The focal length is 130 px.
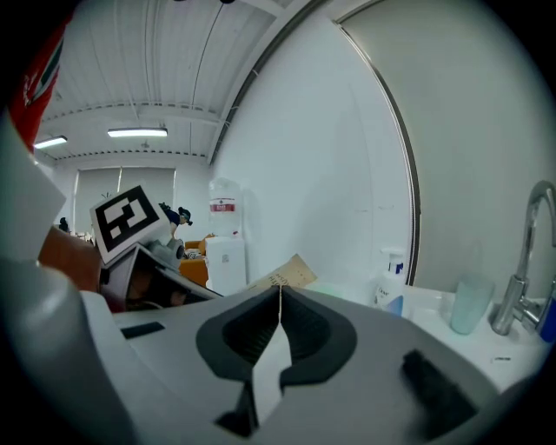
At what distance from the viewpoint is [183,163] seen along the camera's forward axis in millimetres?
3149

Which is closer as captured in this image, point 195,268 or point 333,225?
point 333,225

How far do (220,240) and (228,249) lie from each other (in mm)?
97

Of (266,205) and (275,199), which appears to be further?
(266,205)

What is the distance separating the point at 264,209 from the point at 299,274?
693 millimetres

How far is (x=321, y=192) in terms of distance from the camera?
0.471m

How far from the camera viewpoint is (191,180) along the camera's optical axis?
3.333 m

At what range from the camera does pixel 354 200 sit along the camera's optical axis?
36.2cm

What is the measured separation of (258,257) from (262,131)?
962 millimetres

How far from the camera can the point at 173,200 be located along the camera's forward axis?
10.124 feet

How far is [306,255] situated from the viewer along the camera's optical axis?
0.529m

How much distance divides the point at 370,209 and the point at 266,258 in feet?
2.177

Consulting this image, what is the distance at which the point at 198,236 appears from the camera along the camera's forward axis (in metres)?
3.471

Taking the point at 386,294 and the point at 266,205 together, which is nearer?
the point at 386,294

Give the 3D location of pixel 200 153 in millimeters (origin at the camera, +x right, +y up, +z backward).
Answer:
(-2321, 2007, -3233)

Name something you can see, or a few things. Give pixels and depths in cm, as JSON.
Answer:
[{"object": "packet", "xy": [288, 273], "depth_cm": 17.8}]

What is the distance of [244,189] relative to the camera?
1169 millimetres

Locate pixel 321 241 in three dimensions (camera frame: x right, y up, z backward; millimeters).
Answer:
(152, -71, -468)
